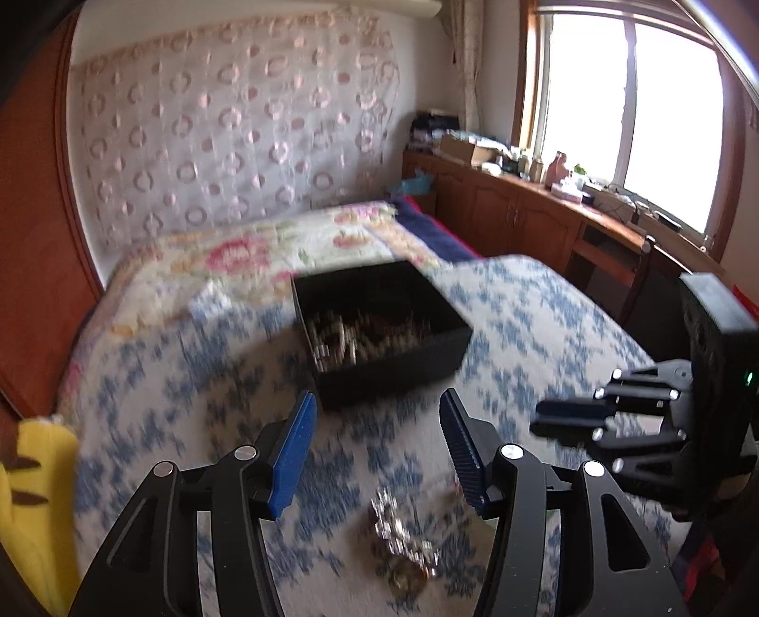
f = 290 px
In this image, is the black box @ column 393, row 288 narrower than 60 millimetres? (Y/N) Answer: N
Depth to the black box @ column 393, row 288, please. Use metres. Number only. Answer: 0.321
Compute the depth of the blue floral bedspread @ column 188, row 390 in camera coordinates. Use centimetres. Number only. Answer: 22.5
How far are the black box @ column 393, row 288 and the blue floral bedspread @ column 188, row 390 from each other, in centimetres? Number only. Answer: 23.9
